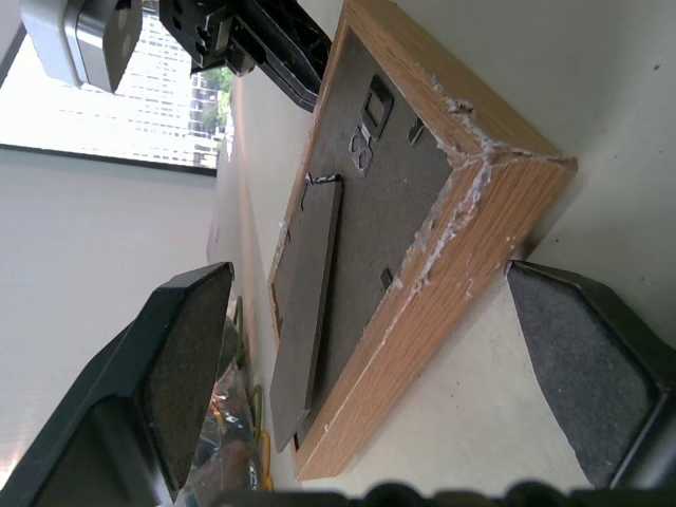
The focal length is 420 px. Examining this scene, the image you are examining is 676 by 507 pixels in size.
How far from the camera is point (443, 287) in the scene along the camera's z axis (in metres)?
0.10

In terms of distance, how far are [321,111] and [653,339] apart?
0.522ft

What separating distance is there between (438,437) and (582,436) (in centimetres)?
6.5

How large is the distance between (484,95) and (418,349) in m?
0.07

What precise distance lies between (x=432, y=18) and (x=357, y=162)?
2.27 inches

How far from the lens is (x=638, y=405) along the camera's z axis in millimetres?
62

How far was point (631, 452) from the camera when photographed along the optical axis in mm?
63

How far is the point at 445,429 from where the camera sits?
0.13 m

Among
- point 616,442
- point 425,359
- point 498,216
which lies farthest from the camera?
point 425,359

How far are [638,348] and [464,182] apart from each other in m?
0.04

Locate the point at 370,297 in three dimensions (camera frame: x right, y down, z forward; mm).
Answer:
(10, 13, 130)

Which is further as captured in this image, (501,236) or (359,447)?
(359,447)

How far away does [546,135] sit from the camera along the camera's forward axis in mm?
97

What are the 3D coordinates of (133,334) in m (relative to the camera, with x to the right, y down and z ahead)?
(-0.033, 0.013, 0.067)

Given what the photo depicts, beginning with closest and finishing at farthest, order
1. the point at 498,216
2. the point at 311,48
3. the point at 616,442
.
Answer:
the point at 616,442 → the point at 498,216 → the point at 311,48

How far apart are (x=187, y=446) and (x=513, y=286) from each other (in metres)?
0.07

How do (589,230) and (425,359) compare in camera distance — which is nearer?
(589,230)

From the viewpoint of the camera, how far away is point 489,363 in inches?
4.37

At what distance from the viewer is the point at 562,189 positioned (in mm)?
93

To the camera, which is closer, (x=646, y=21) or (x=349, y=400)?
(x=646, y=21)

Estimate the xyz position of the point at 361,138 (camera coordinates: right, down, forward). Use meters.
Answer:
(0.009, -0.043, 0.153)

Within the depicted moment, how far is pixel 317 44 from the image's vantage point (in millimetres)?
186

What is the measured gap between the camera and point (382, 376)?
133mm
